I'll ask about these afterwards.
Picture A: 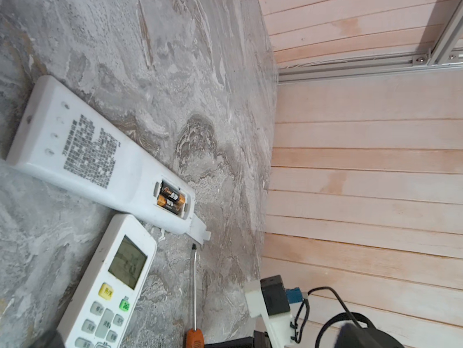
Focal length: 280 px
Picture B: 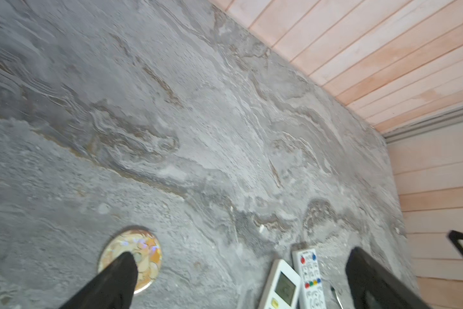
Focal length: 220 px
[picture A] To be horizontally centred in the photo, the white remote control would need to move right.
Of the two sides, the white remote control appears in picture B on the right.
